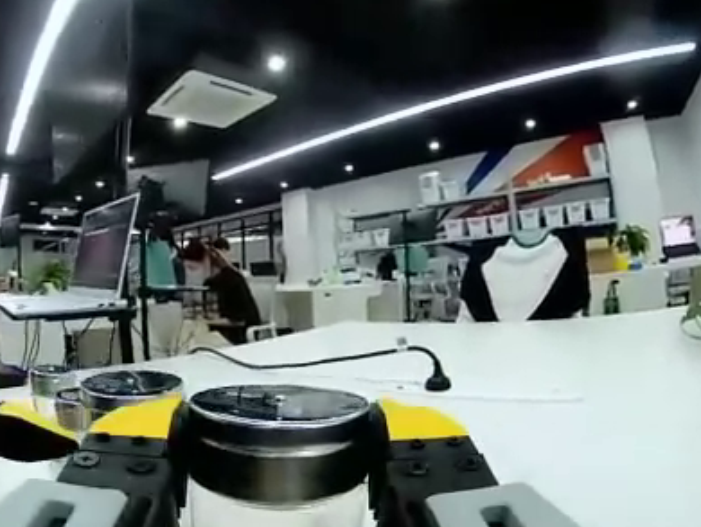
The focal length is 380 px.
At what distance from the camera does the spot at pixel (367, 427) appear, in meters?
0.099 m from the camera.
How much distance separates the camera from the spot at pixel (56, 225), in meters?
Roughly 4.455 m.
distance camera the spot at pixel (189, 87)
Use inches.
106.3 in from the camera.
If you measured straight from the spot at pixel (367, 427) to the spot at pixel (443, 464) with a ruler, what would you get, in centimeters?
It's about 3.0 cm.
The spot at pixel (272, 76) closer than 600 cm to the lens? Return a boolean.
true
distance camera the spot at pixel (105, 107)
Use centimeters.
It's about 64.4 cm away.
